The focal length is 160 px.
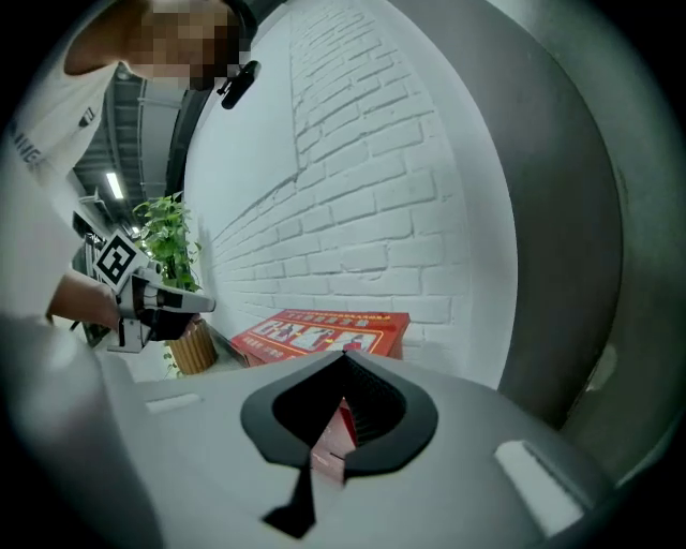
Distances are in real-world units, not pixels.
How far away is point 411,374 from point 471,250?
270 millimetres

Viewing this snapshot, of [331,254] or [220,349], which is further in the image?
[220,349]

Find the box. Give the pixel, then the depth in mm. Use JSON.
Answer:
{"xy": [321, 328], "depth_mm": 293}

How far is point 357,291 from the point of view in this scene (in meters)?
0.394

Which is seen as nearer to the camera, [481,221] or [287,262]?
[481,221]

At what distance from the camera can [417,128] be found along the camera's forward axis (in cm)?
24.2

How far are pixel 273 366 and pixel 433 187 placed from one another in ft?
1.132

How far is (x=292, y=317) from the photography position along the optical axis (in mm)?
380

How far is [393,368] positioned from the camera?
0.267 feet

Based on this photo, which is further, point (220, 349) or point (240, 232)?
point (220, 349)

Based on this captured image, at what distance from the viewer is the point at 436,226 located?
10.66 inches

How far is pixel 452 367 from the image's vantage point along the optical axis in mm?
290

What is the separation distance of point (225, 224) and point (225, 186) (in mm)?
228

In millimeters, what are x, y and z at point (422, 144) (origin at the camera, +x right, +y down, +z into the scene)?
(152, -250, 247)

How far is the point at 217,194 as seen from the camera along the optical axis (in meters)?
0.846

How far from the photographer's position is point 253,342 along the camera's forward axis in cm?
28.8

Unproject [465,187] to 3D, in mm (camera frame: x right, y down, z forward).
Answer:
(212, -150, 225)

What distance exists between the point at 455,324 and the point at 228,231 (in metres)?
1.058
